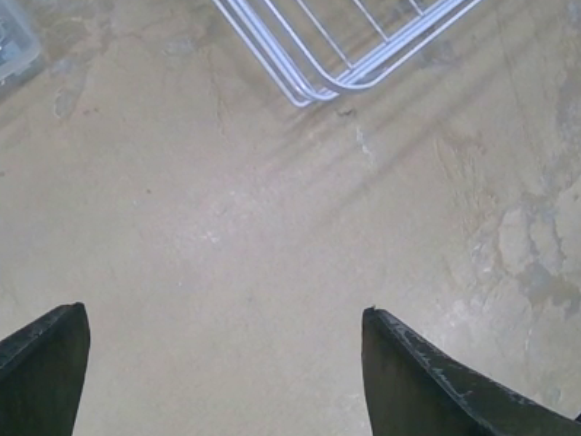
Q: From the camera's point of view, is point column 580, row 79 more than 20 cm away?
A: Yes.
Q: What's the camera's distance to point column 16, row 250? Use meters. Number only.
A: 0.37
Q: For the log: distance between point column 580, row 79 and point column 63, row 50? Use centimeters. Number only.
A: 36
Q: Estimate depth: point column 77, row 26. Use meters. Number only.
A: 0.39
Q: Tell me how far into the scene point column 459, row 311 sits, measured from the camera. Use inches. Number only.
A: 17
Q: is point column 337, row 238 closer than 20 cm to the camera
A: No.
